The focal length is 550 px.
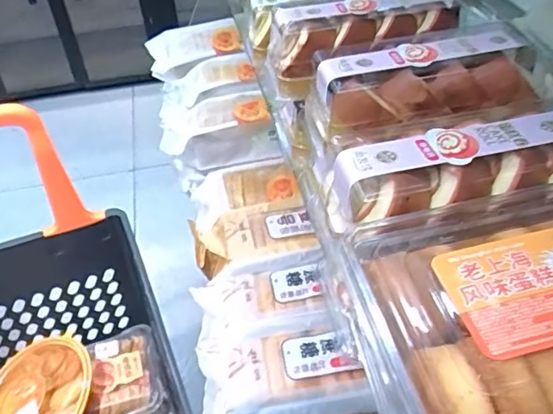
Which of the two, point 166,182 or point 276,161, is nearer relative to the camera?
point 276,161

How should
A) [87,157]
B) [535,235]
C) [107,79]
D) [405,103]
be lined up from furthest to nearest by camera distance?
[107,79]
[87,157]
[405,103]
[535,235]

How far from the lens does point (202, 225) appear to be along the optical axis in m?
0.86

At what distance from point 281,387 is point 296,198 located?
0.31 metres

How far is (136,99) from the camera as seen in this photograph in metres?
2.23

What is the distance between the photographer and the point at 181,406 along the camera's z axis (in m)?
0.92

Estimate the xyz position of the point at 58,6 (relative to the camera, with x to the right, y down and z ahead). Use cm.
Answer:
(-82.7, -75.9, 211.3)

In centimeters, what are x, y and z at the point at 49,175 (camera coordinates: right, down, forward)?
(-35.9, -5.0, 88.4)

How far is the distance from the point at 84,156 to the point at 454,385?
198.6 cm

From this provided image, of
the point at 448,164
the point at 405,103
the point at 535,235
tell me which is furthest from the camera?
the point at 405,103

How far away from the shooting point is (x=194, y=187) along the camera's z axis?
3.035 feet

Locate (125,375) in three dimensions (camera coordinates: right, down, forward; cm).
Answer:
(-26.1, 29.3, 96.9)

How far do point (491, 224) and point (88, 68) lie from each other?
2.22m

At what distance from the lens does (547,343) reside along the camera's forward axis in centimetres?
26.0

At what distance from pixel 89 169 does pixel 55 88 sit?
0.56m

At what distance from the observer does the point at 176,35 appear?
1.12 metres

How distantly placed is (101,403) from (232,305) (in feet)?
1.28

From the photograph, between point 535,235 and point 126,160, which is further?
point 126,160

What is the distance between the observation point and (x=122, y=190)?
1942 mm

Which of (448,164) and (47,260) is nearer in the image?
(448,164)

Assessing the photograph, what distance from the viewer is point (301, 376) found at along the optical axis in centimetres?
60.9

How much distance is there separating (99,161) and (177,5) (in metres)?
0.65

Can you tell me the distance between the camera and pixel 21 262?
93.4 centimetres
